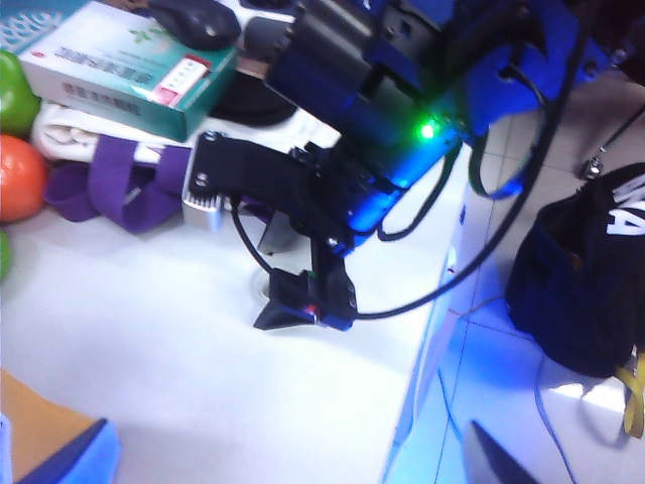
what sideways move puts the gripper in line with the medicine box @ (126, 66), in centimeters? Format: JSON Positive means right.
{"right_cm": -16.7}
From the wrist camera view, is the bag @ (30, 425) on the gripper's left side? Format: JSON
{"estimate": true}
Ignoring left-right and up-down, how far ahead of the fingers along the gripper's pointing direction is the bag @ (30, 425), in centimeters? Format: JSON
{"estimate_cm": 15.5}
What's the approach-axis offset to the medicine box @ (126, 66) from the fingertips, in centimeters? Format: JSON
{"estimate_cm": 34.7}
